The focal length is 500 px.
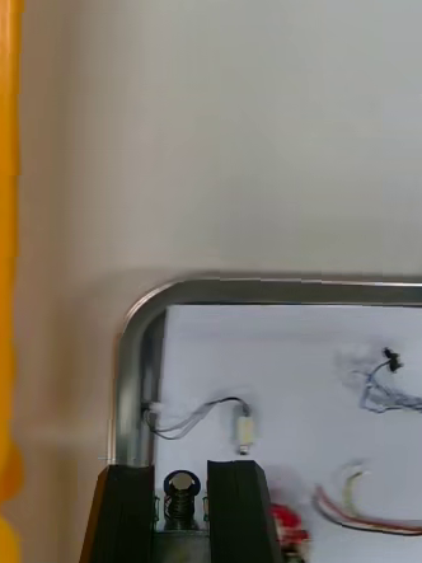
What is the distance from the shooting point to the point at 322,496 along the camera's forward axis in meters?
0.33

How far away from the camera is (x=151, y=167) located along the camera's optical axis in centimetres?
24.7

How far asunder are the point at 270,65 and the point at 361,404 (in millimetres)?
208

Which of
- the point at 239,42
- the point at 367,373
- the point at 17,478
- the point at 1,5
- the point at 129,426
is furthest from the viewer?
the point at 367,373

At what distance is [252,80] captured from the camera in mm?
245

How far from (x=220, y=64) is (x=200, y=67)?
0.01 metres

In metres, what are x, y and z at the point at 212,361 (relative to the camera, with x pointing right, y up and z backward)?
(0.001, -0.044, -0.284)

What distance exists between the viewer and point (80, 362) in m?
0.27

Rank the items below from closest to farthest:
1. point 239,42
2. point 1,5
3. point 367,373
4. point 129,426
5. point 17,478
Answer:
point 1,5 → point 239,42 → point 129,426 → point 17,478 → point 367,373

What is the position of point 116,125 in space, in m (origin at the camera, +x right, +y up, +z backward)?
(-0.046, 0.076, -0.237)

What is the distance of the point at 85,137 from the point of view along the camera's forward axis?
0.774ft

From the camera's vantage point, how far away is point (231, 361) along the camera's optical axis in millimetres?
287

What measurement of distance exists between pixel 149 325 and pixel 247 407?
0.08 m

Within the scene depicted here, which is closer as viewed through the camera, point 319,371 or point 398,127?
point 398,127

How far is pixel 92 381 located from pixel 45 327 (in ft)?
0.13

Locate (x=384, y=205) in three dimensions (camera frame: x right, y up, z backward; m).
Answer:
(0.097, 0.043, -0.283)

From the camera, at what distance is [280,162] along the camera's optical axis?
10.28 inches

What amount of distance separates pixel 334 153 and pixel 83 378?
182 millimetres

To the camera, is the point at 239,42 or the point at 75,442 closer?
the point at 239,42

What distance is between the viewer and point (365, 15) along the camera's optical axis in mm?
247

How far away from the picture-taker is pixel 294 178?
0.871 ft

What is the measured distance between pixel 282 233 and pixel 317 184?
32 millimetres
